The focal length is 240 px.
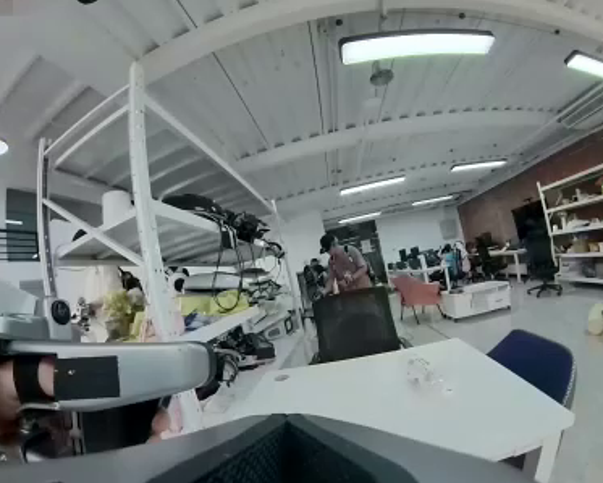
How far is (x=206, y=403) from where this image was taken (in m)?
0.793

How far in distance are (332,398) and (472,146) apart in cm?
522.9

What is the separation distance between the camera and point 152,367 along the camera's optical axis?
0.095 meters

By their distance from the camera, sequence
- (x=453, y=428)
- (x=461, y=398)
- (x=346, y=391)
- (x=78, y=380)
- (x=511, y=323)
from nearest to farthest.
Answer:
(x=78, y=380)
(x=453, y=428)
(x=461, y=398)
(x=346, y=391)
(x=511, y=323)

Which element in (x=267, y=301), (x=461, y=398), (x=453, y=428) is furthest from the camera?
(x=267, y=301)

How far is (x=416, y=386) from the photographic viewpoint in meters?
0.579

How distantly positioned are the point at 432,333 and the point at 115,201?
3.681 metres

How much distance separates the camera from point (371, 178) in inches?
207.65

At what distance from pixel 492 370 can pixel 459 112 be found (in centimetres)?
376.3

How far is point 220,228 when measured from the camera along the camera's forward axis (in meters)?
1.097

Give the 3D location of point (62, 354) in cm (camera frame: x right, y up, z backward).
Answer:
(-11.3, -4.7, -7.6)

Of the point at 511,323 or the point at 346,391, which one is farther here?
the point at 511,323

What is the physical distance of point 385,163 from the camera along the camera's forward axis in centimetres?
466.7

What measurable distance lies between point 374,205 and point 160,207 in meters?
5.333

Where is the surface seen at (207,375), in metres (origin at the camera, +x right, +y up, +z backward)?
(-0.050, -0.070, -0.110)

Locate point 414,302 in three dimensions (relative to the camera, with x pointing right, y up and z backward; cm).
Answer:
(195.1, -98.8, -390.5)

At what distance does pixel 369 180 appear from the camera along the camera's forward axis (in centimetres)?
532.8

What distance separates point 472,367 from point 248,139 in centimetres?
317.2

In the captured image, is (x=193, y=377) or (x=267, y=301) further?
(x=267, y=301)

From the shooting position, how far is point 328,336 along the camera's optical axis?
141.5 centimetres

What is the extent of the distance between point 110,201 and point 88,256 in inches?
11.05

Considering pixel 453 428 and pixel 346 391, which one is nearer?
pixel 453 428

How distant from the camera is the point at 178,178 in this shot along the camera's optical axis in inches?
54.69
